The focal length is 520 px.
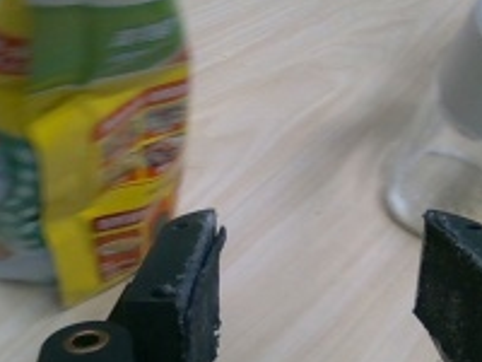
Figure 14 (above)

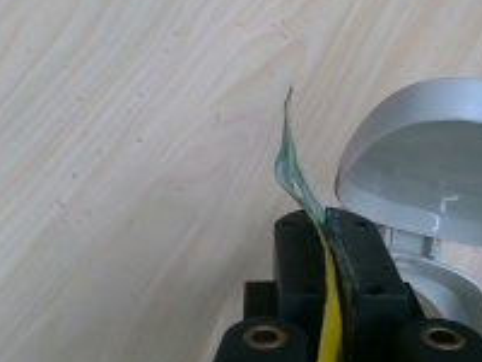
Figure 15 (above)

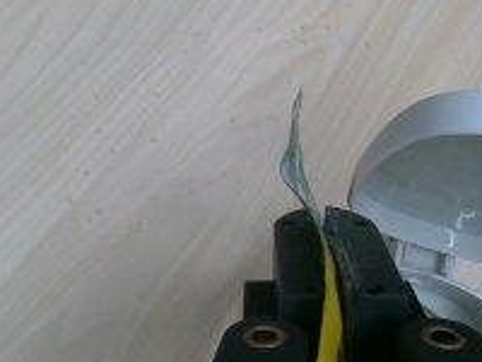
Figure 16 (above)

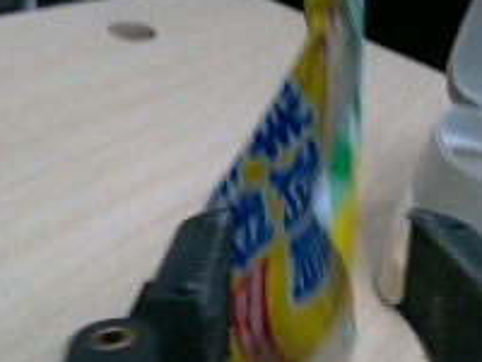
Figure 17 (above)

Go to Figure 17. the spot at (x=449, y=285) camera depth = 7.9 cm
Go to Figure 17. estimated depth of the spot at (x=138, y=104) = 44.2 cm
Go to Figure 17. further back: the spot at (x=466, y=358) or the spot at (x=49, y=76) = the spot at (x=49, y=76)
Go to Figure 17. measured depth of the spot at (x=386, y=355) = 26.9 cm
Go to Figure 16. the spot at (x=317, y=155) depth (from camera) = 29.8 cm
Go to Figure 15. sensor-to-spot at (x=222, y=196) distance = 28.9 cm
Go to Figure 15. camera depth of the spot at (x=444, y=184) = 16.4 cm
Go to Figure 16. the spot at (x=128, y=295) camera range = 26.5 cm
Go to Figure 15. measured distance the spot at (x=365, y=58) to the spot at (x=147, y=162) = 14.7 cm
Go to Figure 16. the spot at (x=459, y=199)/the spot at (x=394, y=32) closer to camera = the spot at (x=459, y=199)
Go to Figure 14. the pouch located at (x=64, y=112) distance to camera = 14.0 cm
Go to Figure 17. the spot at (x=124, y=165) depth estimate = 37.0 cm
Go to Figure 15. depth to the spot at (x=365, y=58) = 32.5 cm
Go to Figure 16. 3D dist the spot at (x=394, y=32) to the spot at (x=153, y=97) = 15.4 cm
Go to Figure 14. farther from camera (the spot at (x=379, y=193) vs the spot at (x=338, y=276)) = the spot at (x=379, y=193)
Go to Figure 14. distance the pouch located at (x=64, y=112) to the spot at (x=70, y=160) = 1.6 cm
